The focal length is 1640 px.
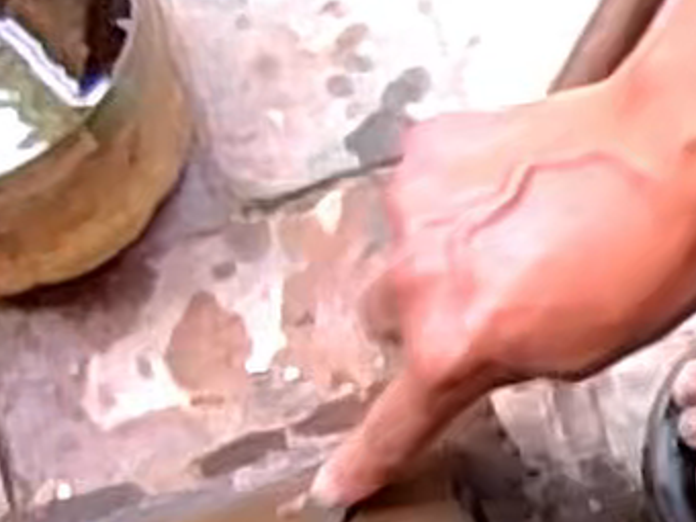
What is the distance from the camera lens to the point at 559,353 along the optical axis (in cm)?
46.2

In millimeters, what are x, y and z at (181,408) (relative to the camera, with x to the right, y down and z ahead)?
(-67, 61, 697)

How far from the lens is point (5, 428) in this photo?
708mm

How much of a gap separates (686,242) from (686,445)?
0.708 feet

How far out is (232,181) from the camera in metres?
0.731

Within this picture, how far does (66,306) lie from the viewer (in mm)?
720

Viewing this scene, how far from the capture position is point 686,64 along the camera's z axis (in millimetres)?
435

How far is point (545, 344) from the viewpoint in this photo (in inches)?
18.06

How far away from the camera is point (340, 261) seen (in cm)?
70.7

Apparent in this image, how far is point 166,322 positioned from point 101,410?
45 millimetres

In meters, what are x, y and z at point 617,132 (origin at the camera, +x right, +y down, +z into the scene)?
(0.074, -0.036, 0.450)

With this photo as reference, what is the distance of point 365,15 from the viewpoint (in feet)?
2.469

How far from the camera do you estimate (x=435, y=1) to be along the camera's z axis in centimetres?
75.3

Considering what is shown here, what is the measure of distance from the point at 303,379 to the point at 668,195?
0.283 metres

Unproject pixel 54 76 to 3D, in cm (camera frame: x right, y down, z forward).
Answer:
(-11.8, -7.5, 69.9)
